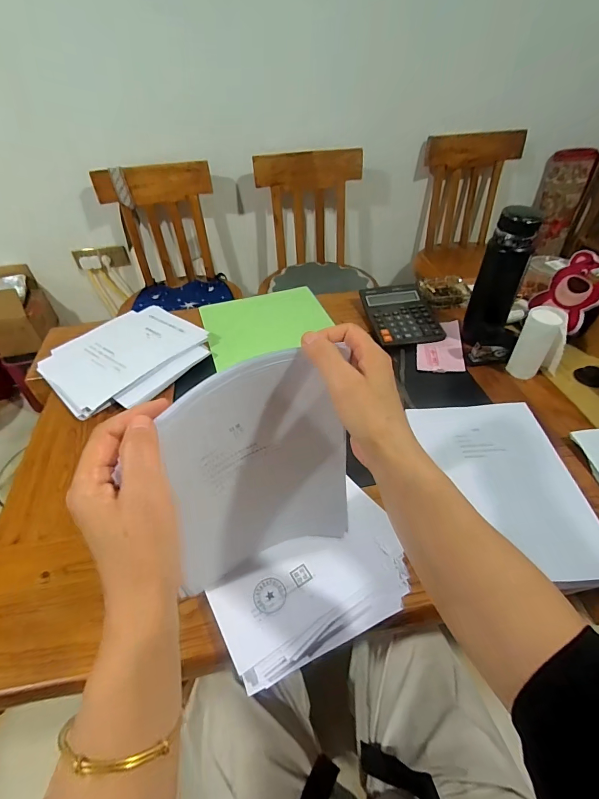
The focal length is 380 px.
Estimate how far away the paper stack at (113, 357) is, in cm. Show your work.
Opposite edges: (59, 398), (199, 327)
Actual size ≈ 34.3 cm
Size in the image = √((199 − 59)² + (398 − 327)²) = 157 px
Depth = focal length × actual size / size in the image = 380 × 34.3 / 157 = 83.0 cm
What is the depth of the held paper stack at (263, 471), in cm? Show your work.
Opposite edges: (174, 499), (345, 431)
Actual size ≈ 19.1 cm
Size in the image = √((345 − 174)² + (499 − 431)²) = 184 px
Depth = focal length × actual size / size in the image = 380 × 19.1 / 184 = 39.4 cm
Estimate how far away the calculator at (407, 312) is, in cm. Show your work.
Opposite edges: (367, 322), (433, 310)
Actual size ≈ 16.1 cm
Size in the image = √((433 − 367)² + (322 − 310)²) = 67 px
Depth = focal length × actual size / size in the image = 380 × 16.1 / 67 = 91.3 cm
